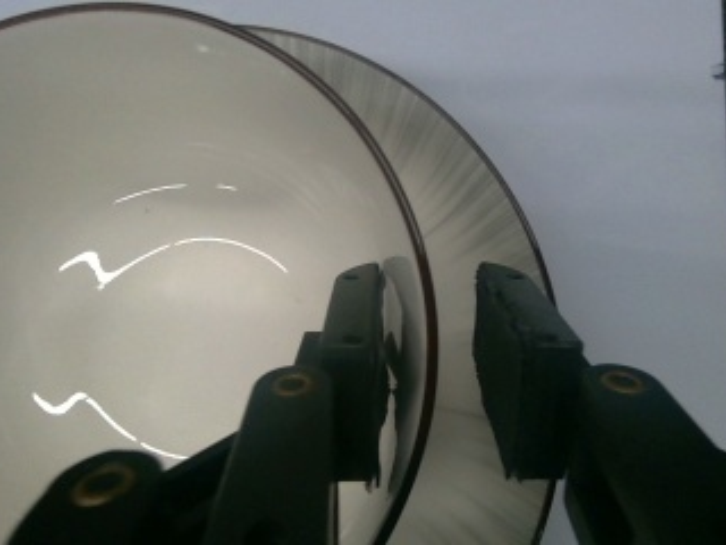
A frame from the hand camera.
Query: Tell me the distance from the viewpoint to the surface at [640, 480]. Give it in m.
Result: 0.052
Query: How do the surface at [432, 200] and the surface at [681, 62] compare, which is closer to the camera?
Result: surface at [432, 200]
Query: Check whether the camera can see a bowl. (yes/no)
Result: yes
